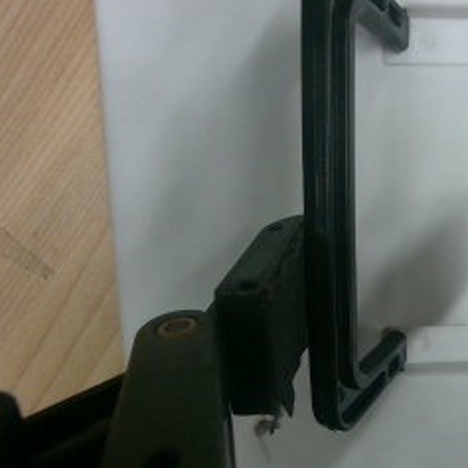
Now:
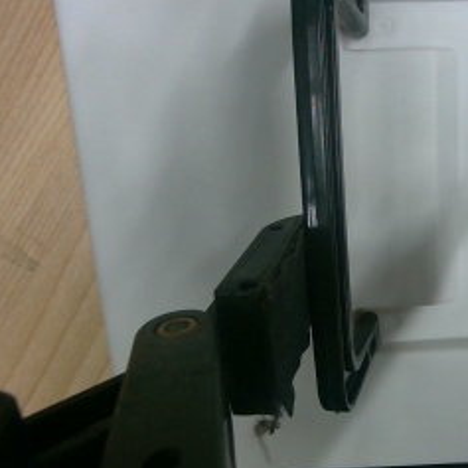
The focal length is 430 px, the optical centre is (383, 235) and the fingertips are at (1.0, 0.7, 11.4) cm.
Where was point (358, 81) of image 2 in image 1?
[396, 94]
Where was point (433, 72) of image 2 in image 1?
out of view
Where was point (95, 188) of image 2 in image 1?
[121, 194]
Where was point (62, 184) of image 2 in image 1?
[82, 190]
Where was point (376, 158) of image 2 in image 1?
[409, 170]
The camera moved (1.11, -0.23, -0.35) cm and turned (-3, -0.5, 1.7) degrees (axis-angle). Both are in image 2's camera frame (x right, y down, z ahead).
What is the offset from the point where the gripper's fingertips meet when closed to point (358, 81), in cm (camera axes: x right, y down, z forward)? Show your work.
Same point in image 1: (396, 94)
Lens distortion: small
Corrected for the turn = (396, 94) rotated by (3, 0.5, -1.7) degrees = (395, 68)
Shift in x = 395 - 358 = 37 px
Pixels from centre = 395 - 383 = 12 px
Depth = (focal length * move right - pixels from centre * move ahead) / shift = (430 * 1.11 - 12 * (-0.35)) / 37 = (477.3 - (-4.2)) / 37 = 481.5 / 37 = 13.0 cm
Right of the camera = (x - centre x) * depth / focal length = (358 - 383) * 13.0 / 430 = -0.8 cm
Down from the camera = (y - centre y) * depth / focal length = (81 - 235) * 13.0 / 430 = -4.7 cm
From the fingertips = (right, down, depth) - fingertips = (-0.8, -4.7, 13.0) - (1.0, 0.7, 11.4) = (-1.8, -5.4, 1.6) cm
If I closed now, would that point be between the fingertips? no
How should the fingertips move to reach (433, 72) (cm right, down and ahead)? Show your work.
Same point in image 1: out of view, so can't triangulate
Depth: about 12.9 cm
Right of the camera = (x - centre x) * depth / focal length = (433 - 383) * 12.9 / 430 = 1.5 cm
Down from the camera = (y - centre y) * depth / focal length = (72 - 235) * 12.9 / 430 = -4.9 cm
From the fingertips = (right, down, depth) - fingertips = (1.5, -4.9, 12.9) - (1.0, 0.7, 11.4) = (0.5, -5.6, 1.5) cm
If I closed now, would that point be between the fingertips? no
